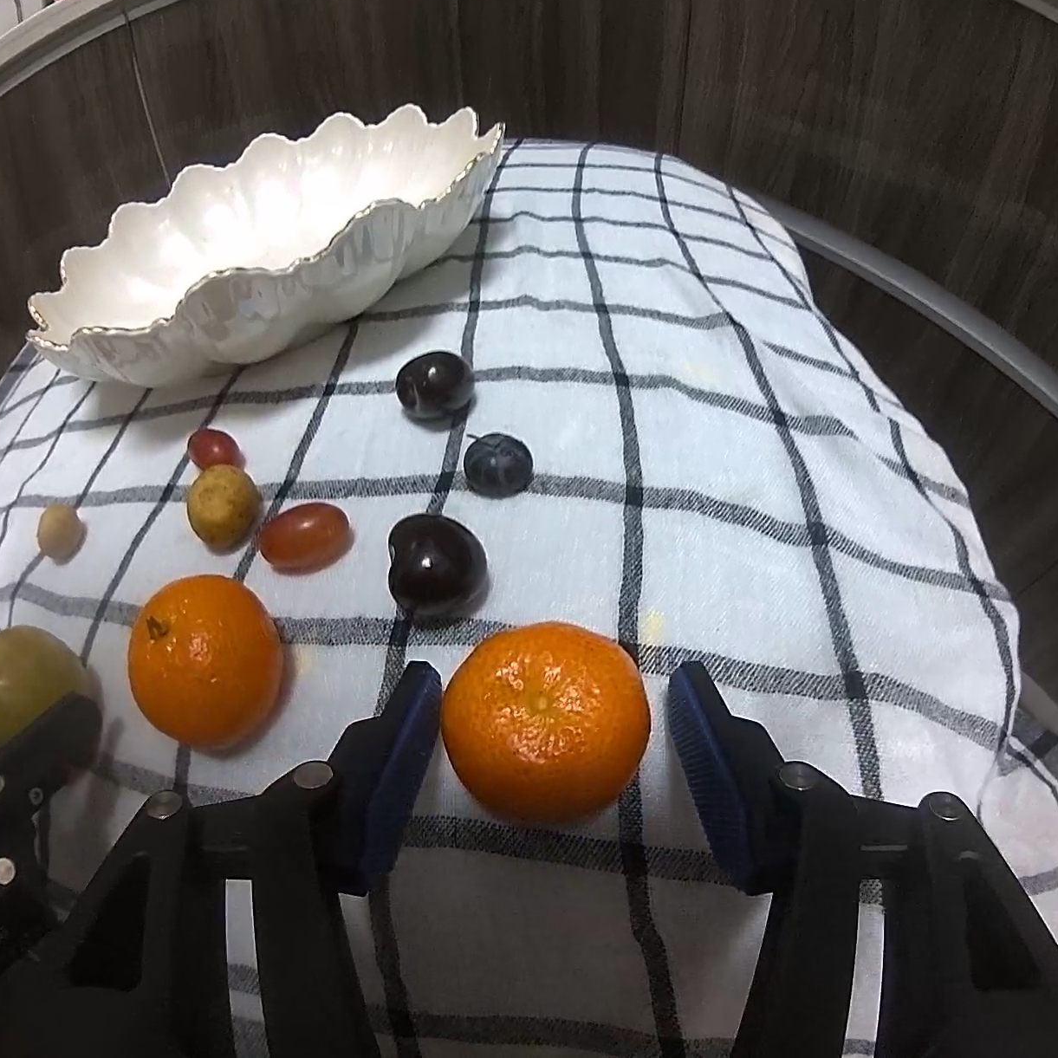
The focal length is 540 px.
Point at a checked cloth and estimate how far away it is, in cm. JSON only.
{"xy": [736, 500], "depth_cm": 16.1}
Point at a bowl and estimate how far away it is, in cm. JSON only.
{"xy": [265, 249], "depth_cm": 27.9}
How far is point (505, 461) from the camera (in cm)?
16.0
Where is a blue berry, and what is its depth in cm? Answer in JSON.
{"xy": [496, 461], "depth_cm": 16.0}
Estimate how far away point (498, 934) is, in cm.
9.4
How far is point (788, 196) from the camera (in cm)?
41.5
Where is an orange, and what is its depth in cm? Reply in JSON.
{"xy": [544, 711], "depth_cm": 9.6}
